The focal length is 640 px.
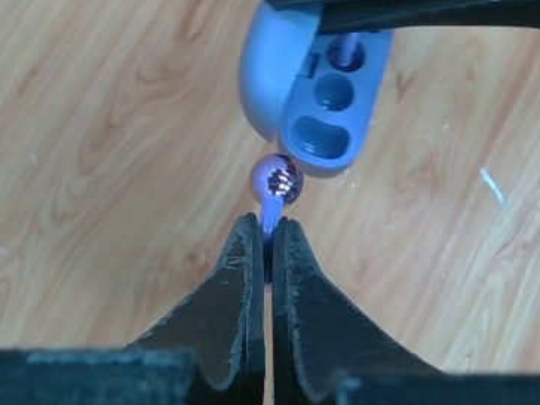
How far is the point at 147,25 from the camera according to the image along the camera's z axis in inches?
18.22

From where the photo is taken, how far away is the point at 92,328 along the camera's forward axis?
1.419ft

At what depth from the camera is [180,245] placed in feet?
1.45

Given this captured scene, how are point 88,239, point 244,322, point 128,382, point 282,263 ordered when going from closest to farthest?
point 128,382 → point 244,322 → point 282,263 → point 88,239

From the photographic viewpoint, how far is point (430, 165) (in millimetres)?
461

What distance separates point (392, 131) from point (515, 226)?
11.1 cm

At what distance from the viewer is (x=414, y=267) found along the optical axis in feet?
1.48

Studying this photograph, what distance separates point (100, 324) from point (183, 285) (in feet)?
0.20

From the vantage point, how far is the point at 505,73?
473 millimetres

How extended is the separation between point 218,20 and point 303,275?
0.39 metres

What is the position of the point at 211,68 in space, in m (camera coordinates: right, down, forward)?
(-0.043, -0.097, 0.461)

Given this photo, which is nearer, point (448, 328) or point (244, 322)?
point (244, 322)

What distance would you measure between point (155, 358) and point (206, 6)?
46.0cm

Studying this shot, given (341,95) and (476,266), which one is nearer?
(341,95)

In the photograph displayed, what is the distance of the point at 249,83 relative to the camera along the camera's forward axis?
0.18 m

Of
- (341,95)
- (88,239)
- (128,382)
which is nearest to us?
(128,382)

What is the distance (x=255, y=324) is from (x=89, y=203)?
1.227ft

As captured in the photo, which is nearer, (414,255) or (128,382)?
(128,382)

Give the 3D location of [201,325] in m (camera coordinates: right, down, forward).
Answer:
(-0.009, 0.016, 0.088)

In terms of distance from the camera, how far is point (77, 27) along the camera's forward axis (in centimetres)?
46.0

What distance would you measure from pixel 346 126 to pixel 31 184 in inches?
12.09

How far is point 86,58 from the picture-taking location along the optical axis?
0.46 metres

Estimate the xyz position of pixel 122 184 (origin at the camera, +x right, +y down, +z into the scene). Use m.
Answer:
(-0.102, -0.013, 0.446)
